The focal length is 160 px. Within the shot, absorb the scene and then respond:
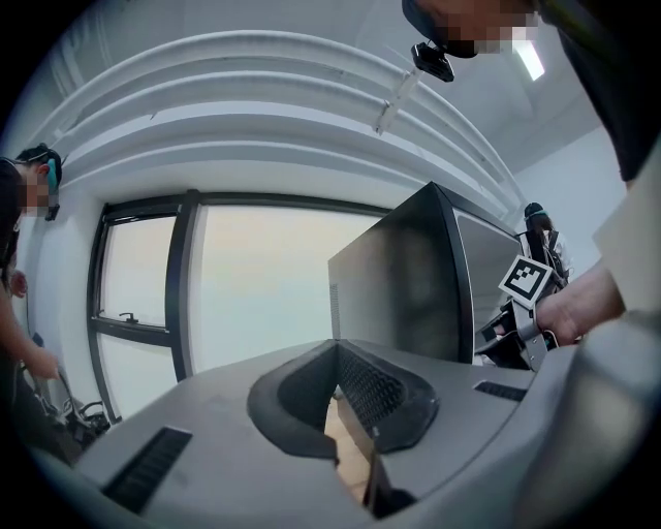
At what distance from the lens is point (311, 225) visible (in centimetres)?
101.5

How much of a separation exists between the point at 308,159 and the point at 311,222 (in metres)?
0.40

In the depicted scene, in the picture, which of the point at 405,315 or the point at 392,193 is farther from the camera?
the point at 392,193

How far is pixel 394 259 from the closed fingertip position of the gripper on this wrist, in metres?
0.11

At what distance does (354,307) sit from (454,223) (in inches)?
8.21

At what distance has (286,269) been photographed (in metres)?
0.91

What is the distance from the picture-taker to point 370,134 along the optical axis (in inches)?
30.09

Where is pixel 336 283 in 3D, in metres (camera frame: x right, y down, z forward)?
(0.009, 0.048, 0.373)

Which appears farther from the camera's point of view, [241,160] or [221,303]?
[221,303]

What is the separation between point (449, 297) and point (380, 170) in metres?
1.05

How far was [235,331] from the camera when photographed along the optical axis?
751mm

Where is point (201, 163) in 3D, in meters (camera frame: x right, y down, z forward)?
(-0.672, -0.517, 0.580)

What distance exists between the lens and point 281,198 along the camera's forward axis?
37.42 inches

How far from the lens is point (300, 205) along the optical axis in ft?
3.27

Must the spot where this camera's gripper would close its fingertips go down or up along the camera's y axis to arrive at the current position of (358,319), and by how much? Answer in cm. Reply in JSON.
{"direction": "down", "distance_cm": 4.4}

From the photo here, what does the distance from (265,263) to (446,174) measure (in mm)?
1561

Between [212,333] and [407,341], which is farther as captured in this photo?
[212,333]

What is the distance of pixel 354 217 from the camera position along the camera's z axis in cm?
113.2

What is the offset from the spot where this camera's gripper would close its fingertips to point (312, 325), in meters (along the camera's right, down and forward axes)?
(-0.126, 0.313, 0.768)

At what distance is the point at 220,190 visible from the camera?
81.5cm

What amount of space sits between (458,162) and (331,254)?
1.21m

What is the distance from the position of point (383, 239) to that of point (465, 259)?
102 mm

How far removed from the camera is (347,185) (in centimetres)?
92.1

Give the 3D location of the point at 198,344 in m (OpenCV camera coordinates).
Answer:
(-0.763, 0.462, 0.670)

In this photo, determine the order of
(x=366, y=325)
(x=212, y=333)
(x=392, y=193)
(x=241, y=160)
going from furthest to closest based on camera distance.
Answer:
(x=392, y=193), (x=212, y=333), (x=241, y=160), (x=366, y=325)

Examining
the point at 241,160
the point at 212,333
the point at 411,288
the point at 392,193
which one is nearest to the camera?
the point at 411,288

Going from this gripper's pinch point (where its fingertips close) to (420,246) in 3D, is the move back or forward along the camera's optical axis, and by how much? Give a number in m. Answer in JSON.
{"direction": "forward", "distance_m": 0.030}
